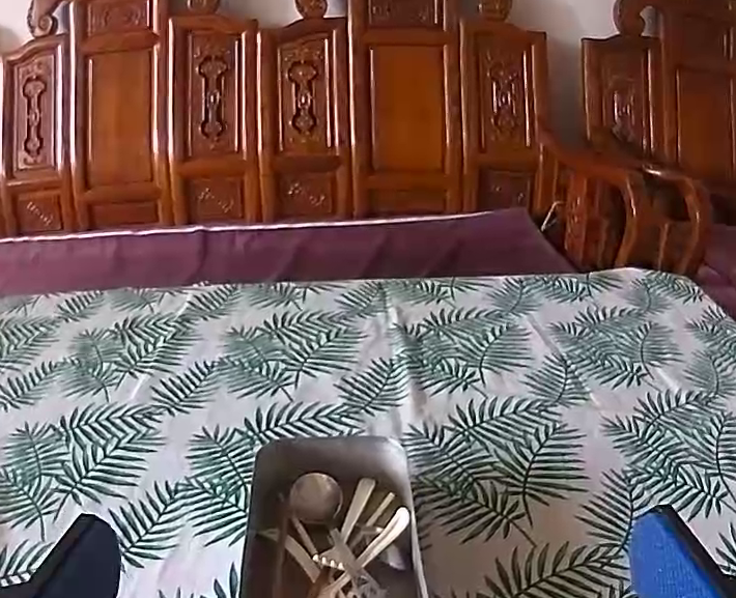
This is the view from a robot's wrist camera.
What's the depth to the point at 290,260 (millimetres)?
Roughly 1294mm
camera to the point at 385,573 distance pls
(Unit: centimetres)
Roughly 45.4cm
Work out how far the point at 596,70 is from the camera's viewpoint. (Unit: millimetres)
Roughly 1491mm
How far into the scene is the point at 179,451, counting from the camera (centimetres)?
Roughly 58.5cm
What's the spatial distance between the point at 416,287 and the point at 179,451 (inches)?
Roughly 17.4in
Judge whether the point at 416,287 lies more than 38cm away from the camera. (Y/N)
Y
